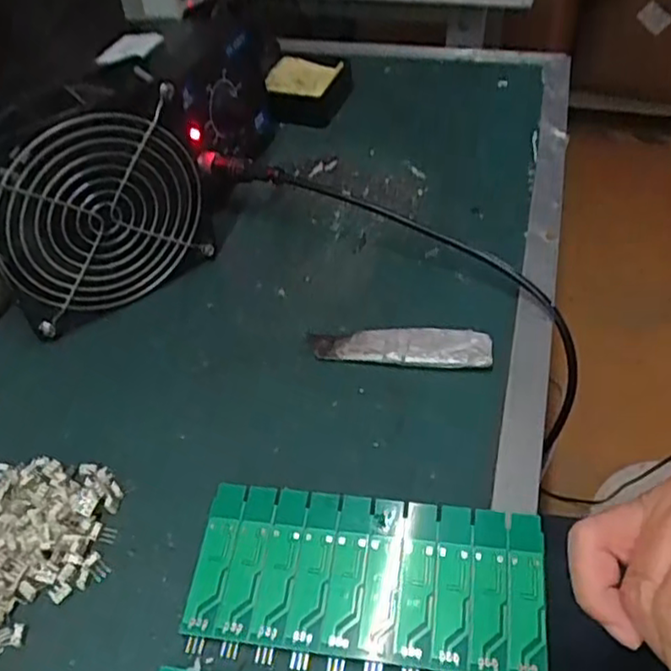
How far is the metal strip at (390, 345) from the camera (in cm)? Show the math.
Endpoints: (308, 340), (492, 350)
True span ≈ 9.9 cm
Span in the image = √((492 - 308)² + (350 - 340)²) = 184 px
Focal length ≈ 660 px
Distance = focal length × true span / span in the image = 660 × 9.9 / 184 = 35.5 cm
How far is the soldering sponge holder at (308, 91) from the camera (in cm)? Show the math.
Endpoints: (264, 85), (352, 85)
True span ≈ 7.1 cm
Span in the image = 352 - 264 = 88 px
Distance = focal length × true span / span in the image = 660 × 7.1 / 88 = 53.2 cm
